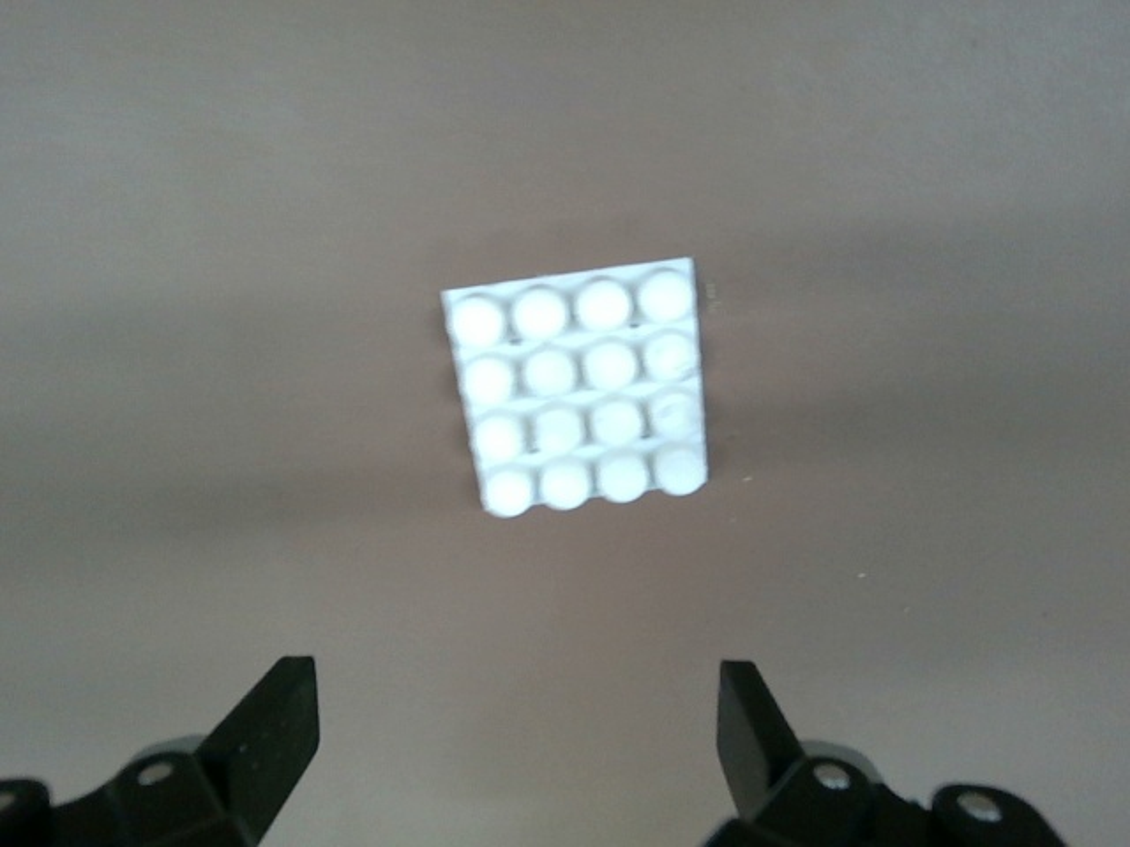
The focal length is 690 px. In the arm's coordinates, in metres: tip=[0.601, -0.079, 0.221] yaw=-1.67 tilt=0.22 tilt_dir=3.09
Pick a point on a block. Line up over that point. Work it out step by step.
Block: pixel (578, 366)
Where the gripper would land: (540, 403)
Error right in the picture: about 0.021 m
Error up in the picture: about 0.020 m
Picture right, in the arm's axes = (cos(yaw), sin(yaw)) = (cos(-1.67), sin(-1.67)) = (-0.099, -0.995)
Picture up, in the arm's axes = (-sin(yaw), cos(yaw)) = (0.995, -0.099)
Move = error right * picture right + error up * picture up = 0.021 * (-0.099, -0.995) + 0.020 * (0.995, -0.099) = (0.018, -0.023) m
Target = tip + move = (0.601, -0.079) + (0.018, -0.023) = (0.619, -0.102) m
Length of the move = sqrt(0.018^2 + (-0.023)^2) = 0.029 m
Lined up to begin with (within 0.02 m)? 0.029 >= 0.02, so no
